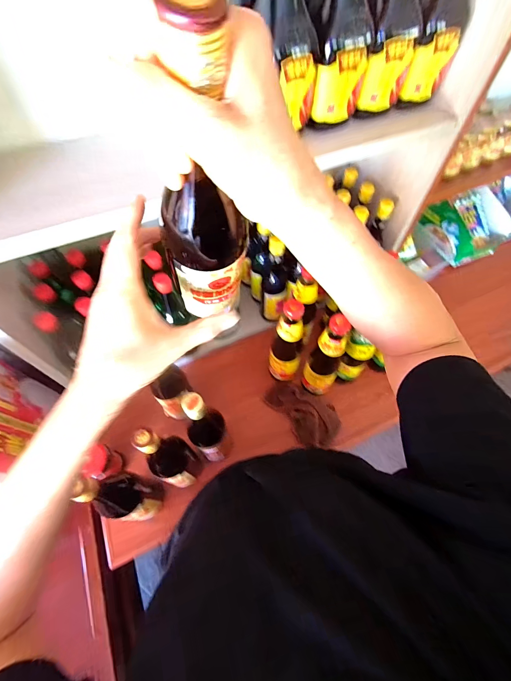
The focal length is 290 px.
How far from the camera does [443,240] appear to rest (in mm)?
924

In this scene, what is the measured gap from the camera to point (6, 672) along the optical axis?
0.198 metres

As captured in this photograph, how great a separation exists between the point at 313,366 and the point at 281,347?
0.281ft

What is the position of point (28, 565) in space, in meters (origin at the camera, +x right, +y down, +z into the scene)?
(-0.174, 0.173, 0.226)

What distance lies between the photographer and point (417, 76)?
0.487 m

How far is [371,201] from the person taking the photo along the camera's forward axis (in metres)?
0.725

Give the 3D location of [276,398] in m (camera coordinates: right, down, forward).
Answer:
(0.051, 0.143, 0.727)

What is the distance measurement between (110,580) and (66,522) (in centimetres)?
14.9

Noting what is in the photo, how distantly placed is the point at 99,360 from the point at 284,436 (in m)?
0.529

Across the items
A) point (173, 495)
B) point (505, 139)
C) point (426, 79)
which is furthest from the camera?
point (505, 139)

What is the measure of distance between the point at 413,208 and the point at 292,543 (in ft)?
2.360

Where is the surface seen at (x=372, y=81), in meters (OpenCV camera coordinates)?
(0.183, -0.405, 0.461)

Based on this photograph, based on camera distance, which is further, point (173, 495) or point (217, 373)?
point (217, 373)

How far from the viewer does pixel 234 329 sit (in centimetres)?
74.9

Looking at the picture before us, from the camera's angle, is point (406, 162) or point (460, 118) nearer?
point (460, 118)

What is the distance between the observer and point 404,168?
0.639m

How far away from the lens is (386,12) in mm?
413

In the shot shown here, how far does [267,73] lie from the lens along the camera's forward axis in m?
0.139

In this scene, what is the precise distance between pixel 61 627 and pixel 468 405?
760mm

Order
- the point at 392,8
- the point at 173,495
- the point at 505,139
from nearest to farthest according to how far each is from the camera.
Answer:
the point at 392,8, the point at 173,495, the point at 505,139

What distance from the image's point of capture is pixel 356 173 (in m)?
0.738

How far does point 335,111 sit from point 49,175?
1.626 feet
